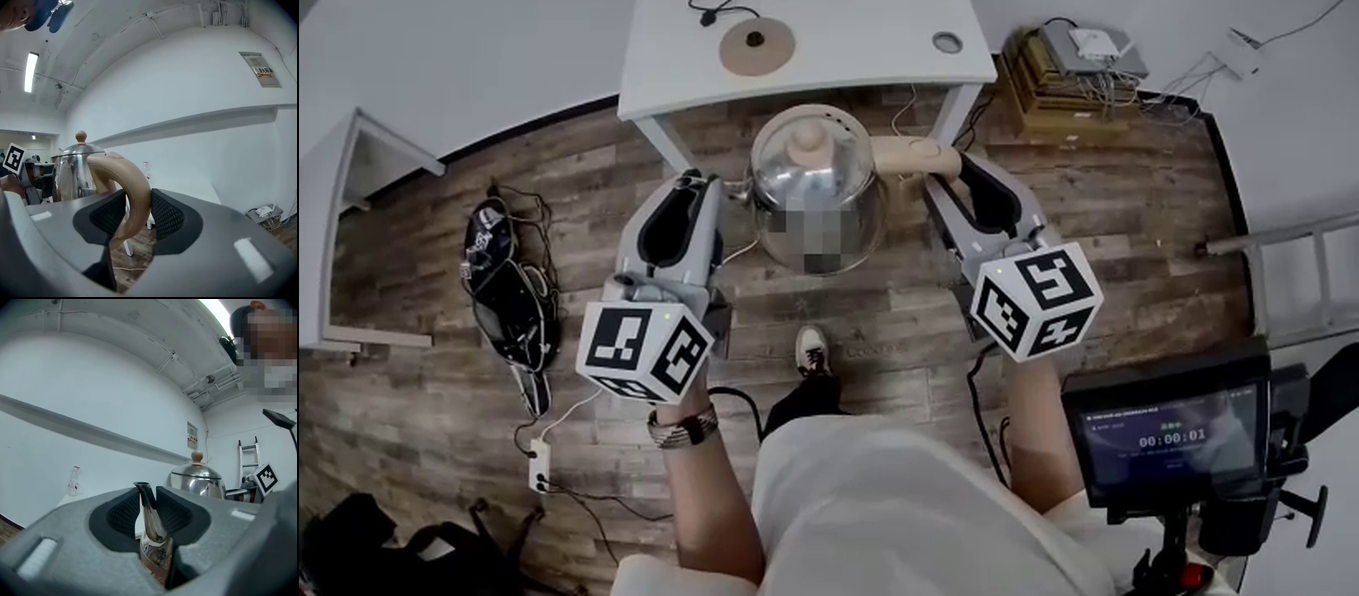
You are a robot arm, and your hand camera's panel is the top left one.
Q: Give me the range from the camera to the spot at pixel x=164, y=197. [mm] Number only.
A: 82
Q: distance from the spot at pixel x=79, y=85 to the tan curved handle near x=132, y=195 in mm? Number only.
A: 2256
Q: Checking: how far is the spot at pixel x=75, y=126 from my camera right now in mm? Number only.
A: 1578
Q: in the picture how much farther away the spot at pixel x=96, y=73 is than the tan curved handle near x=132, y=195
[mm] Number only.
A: 998
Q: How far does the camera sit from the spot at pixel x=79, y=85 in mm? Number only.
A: 1251
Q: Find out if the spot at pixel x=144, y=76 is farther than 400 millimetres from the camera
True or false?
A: true
